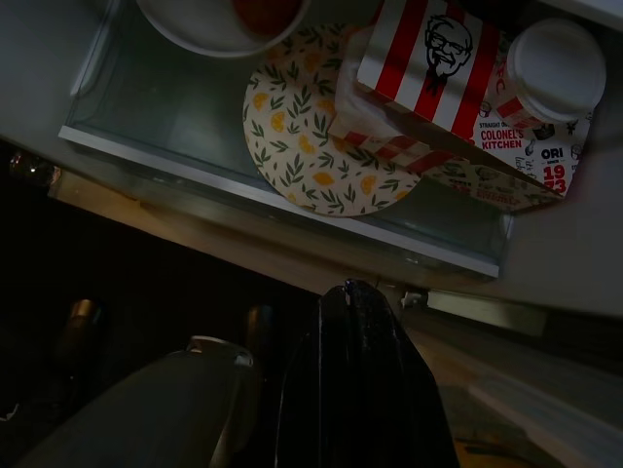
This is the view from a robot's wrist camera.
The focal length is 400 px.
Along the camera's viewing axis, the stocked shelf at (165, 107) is 32 cm out.
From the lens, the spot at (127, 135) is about 32 cm away.
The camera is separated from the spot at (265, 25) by 29 cm.
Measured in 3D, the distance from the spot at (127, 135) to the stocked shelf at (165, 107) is 4 cm.
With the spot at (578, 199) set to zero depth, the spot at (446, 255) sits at 6 cm.
